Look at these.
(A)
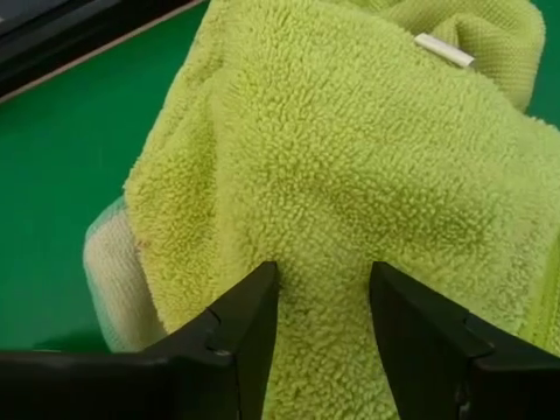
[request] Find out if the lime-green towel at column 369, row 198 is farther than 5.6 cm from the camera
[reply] yes
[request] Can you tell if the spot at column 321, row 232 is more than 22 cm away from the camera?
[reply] no
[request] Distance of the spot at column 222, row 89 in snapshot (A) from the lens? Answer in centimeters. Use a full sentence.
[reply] The spot at column 222, row 89 in snapshot (A) appears at a camera distance of 12.7 cm.
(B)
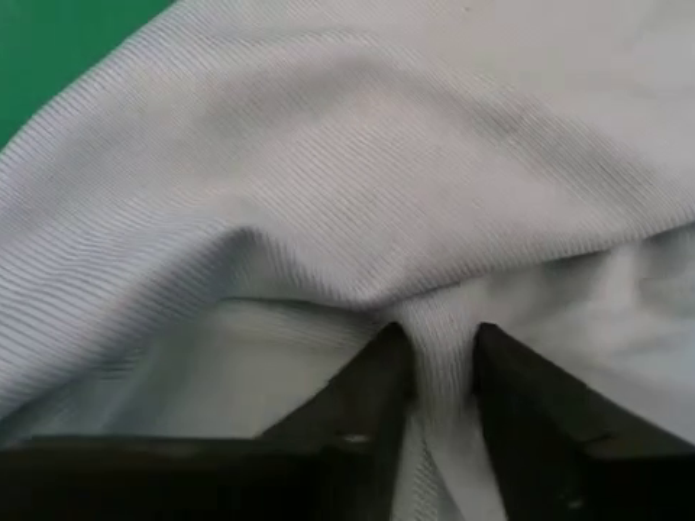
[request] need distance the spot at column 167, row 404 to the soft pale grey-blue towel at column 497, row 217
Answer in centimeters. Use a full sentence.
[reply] The estimated distance from the soft pale grey-blue towel at column 497, row 217 to the spot at column 167, row 404 is 7.9 cm.
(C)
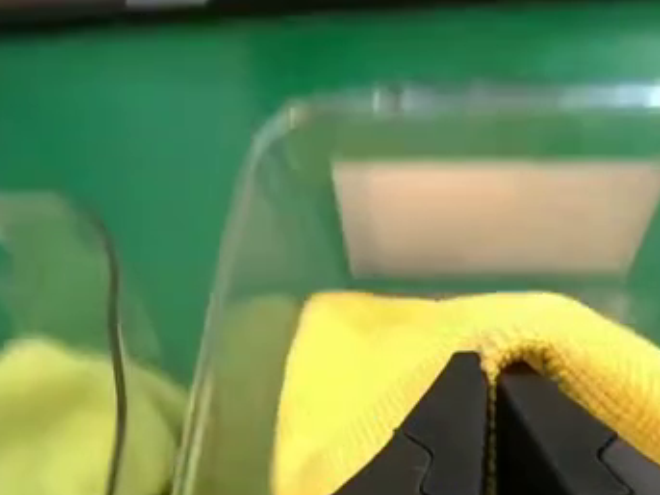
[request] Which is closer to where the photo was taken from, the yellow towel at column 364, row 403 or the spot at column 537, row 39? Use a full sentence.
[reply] When the yellow towel at column 364, row 403 and the spot at column 537, row 39 are compared by distance to the camera, the closer is the yellow towel at column 364, row 403.
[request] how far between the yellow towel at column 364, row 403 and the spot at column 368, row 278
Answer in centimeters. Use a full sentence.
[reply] As the crow flies, the yellow towel at column 364, row 403 to the spot at column 368, row 278 is 15.1 cm.
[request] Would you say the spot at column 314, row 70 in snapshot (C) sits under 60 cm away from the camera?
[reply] yes
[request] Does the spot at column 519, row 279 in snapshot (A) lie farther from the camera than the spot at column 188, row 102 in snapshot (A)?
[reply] no
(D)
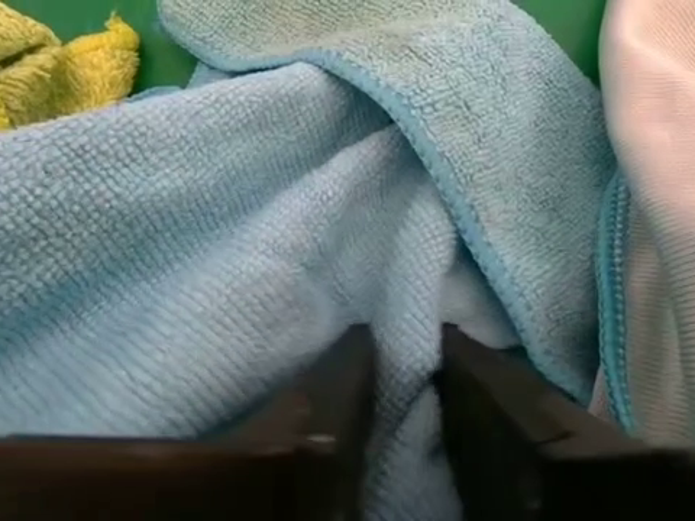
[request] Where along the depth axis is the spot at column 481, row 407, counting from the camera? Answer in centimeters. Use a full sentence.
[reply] The spot at column 481, row 407 appears at a camera distance of 7.3 cm.
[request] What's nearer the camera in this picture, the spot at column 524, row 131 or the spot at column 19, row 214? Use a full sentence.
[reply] Between the spot at column 524, row 131 and the spot at column 19, row 214, the one closer to the camera is the spot at column 19, row 214.
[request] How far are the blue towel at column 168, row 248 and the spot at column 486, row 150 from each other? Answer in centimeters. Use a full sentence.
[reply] Between the blue towel at column 168, row 248 and the spot at column 486, row 150, the distance is 7.9 cm.
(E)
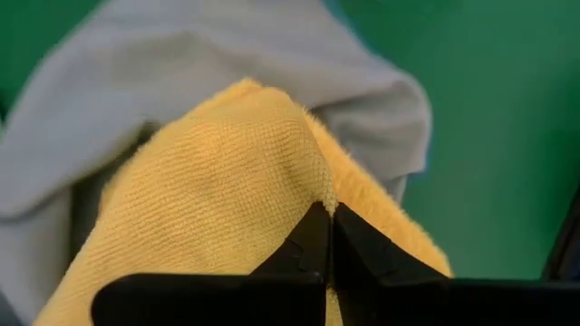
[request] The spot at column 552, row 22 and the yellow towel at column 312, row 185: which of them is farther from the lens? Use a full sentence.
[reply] Comparing how far the spot at column 552, row 22 and the yellow towel at column 312, row 185 are from the camera, the farther is the spot at column 552, row 22.
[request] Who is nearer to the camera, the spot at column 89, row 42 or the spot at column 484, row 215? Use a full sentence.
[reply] Depth-wise, of the spot at column 89, row 42 and the spot at column 484, row 215, the nearer is the spot at column 89, row 42.
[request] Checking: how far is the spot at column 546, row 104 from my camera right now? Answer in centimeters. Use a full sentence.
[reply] The spot at column 546, row 104 appears at a camera distance of 21.0 cm.
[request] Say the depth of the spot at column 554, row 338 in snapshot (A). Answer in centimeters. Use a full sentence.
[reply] The estimated depth of the spot at column 554, row 338 in snapshot (A) from the camera is 11.3 cm.
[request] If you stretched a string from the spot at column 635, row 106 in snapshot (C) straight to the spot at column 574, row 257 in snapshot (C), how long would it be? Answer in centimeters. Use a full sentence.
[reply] The real-world distance between the spot at column 635, row 106 in snapshot (C) and the spot at column 574, row 257 in snapshot (C) is approximately 7.4 cm.
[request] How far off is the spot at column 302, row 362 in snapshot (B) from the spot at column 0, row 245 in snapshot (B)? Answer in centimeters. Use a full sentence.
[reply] Measured in 3D, the distance from the spot at column 0, row 245 in snapshot (B) to the spot at column 302, row 362 in snapshot (B) is 6.4 cm.
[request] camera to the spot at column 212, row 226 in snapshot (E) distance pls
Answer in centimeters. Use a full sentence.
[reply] The distance from the camera to the spot at column 212, row 226 in snapshot (E) is 10.6 cm.
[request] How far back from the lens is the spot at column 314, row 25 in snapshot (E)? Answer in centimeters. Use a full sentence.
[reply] The spot at column 314, row 25 in snapshot (E) sits 16.8 cm from the camera.
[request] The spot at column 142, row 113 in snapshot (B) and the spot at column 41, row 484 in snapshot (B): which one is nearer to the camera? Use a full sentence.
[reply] For the spot at column 142, row 113 in snapshot (B) versus the spot at column 41, row 484 in snapshot (B), closer to the camera is the spot at column 41, row 484 in snapshot (B).
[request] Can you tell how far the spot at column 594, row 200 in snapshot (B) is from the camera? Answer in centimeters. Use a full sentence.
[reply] The distance between the lens and the spot at column 594, row 200 in snapshot (B) is 9.7 cm.
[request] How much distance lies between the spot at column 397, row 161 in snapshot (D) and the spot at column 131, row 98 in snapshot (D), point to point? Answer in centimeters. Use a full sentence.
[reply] The estimated distance from the spot at column 131, row 98 in snapshot (D) to the spot at column 397, row 161 in snapshot (D) is 9.6 cm.
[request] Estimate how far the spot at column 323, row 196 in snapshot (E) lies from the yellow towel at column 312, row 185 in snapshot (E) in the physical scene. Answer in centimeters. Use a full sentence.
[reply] The yellow towel at column 312, row 185 in snapshot (E) and the spot at column 323, row 196 in snapshot (E) sit about 0.5 cm from each other.
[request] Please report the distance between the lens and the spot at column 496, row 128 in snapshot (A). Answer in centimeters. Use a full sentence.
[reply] The spot at column 496, row 128 in snapshot (A) appears at a camera distance of 11.6 cm.
